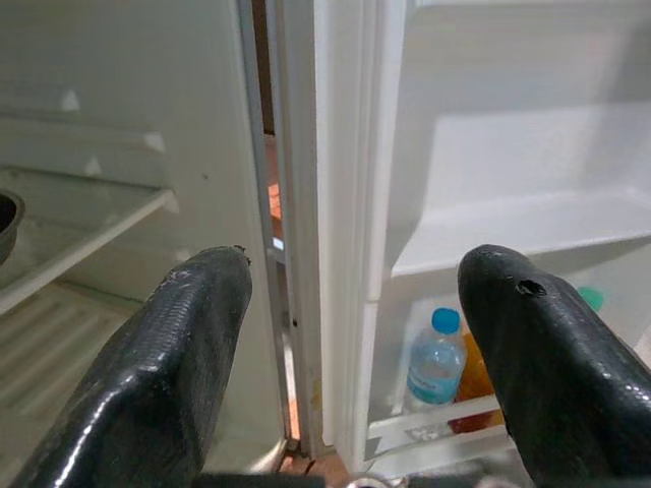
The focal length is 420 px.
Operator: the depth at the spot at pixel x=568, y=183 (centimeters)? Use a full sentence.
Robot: The range from the camera to the spot at pixel x=568, y=183 is 42.0cm.
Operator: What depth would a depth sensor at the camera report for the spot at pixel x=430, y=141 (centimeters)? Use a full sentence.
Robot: Relative to the camera, the spot at pixel x=430, y=141 sits at a depth of 36.3cm.
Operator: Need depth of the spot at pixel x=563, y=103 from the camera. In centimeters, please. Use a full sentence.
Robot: The z-distance from the camera to the spot at pixel x=563, y=103 is 37.2cm.
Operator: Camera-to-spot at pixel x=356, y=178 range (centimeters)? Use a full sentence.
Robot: The spot at pixel x=356, y=178 has a depth from the camera of 29.1cm.
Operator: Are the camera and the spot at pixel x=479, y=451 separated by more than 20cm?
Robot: Yes
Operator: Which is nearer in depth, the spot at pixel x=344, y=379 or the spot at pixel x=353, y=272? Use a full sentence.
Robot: Looking at the spot at pixel x=344, y=379 and the spot at pixel x=353, y=272, what sits nearer the lens is the spot at pixel x=353, y=272.
